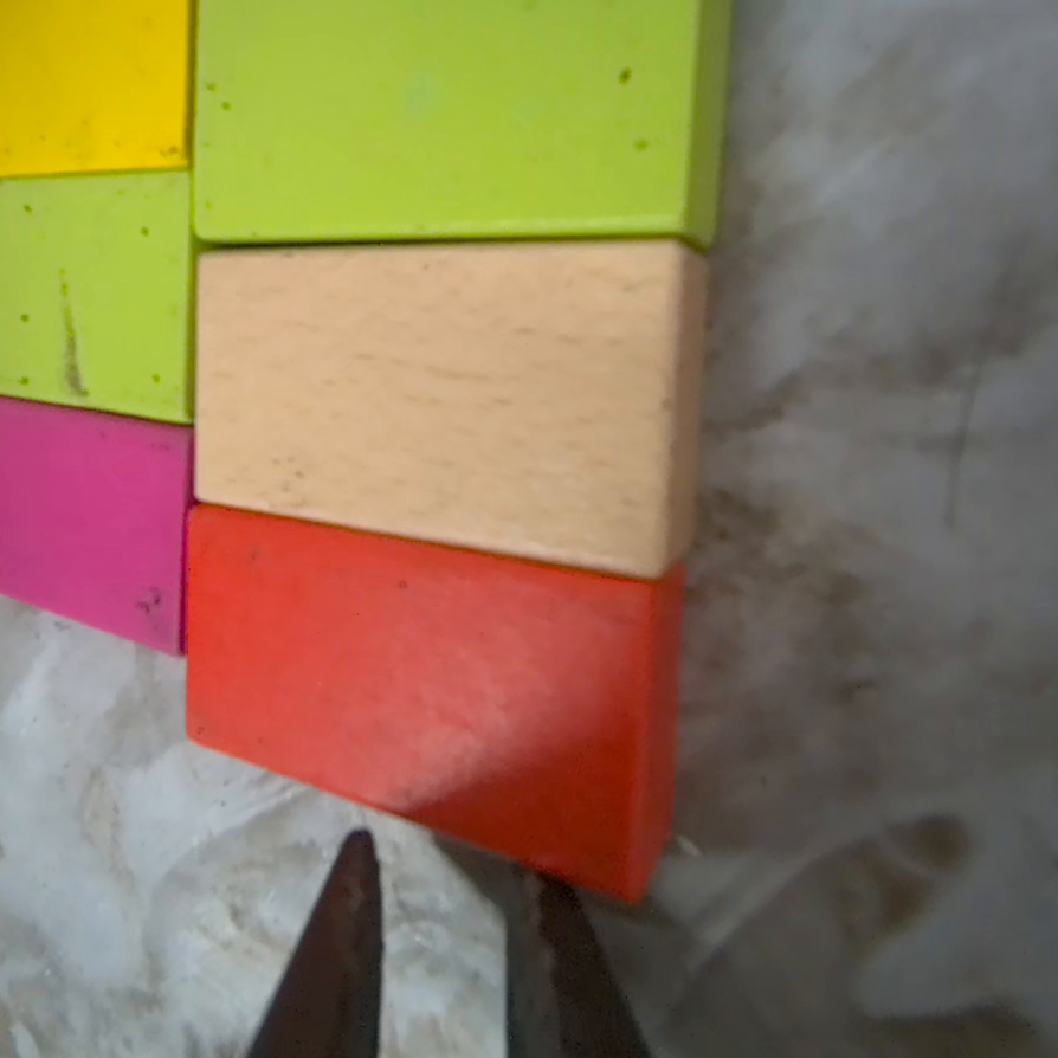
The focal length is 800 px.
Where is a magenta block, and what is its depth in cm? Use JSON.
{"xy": [56, 495], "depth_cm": 11.3}
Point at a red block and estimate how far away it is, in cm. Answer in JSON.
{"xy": [458, 686], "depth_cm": 8.2}
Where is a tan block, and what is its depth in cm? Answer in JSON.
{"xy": [458, 397], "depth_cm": 8.2}
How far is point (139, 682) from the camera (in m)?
0.128
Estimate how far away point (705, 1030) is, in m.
0.087
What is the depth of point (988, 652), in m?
0.073
